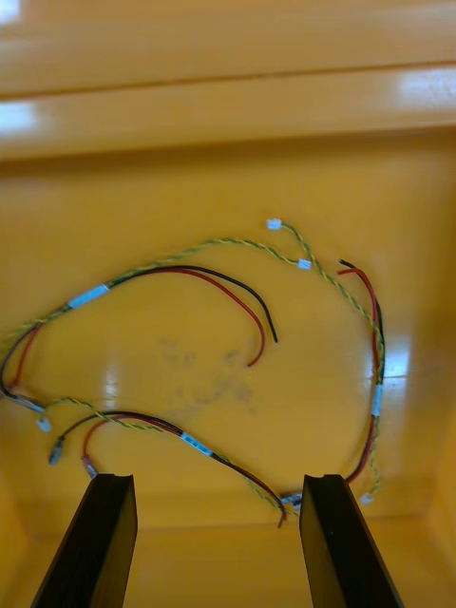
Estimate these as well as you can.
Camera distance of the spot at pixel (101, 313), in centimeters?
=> 19.8 cm
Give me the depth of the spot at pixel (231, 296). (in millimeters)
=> 195 mm
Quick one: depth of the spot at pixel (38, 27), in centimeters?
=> 9.3 cm
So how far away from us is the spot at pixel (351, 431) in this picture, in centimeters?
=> 23.9 cm
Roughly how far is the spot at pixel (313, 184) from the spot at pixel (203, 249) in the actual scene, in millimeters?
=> 59 mm
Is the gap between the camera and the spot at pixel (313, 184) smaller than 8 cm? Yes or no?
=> No
